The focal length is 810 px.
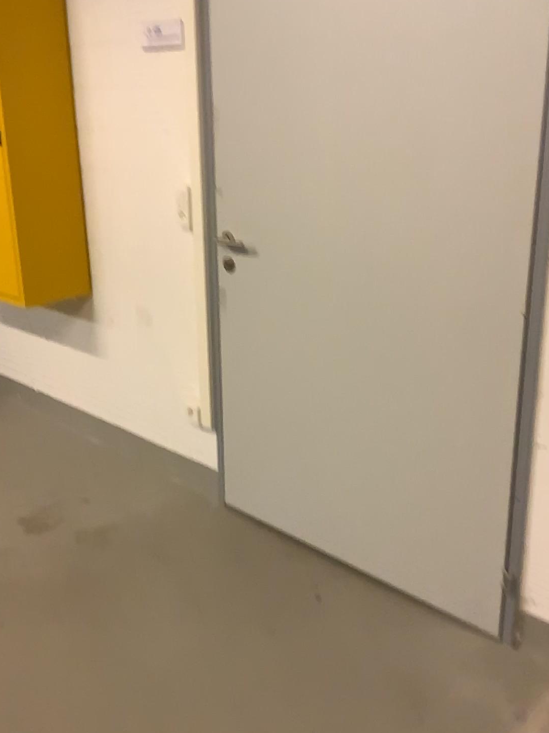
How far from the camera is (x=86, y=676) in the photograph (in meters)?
2.19

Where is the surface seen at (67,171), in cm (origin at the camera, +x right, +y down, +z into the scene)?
(-82, -77, 315)

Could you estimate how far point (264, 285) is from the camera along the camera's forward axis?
8.56 feet

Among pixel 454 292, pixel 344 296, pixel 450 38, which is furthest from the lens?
pixel 344 296

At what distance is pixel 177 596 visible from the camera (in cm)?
252

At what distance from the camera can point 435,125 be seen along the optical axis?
2.03 m

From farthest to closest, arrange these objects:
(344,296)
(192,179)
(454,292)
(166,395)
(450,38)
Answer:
(166,395) → (192,179) → (344,296) → (454,292) → (450,38)

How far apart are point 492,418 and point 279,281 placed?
0.81m

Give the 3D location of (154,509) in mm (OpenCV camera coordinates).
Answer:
(-444, 529, 3018)

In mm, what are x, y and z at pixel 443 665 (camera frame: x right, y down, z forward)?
(454, 802, 2215)

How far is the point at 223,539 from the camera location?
283cm

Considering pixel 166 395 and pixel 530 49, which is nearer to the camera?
pixel 530 49

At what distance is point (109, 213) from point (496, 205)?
1678 millimetres

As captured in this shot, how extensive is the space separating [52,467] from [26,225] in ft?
3.29

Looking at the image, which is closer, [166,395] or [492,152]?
[492,152]

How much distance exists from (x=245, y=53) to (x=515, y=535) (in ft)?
5.22

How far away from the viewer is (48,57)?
301 cm

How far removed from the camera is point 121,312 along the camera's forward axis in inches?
128

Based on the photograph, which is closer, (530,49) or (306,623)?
(530,49)

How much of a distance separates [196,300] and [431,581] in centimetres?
124

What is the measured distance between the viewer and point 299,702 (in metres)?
2.09

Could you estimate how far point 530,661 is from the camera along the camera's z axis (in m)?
2.21

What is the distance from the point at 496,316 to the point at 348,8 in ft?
2.97
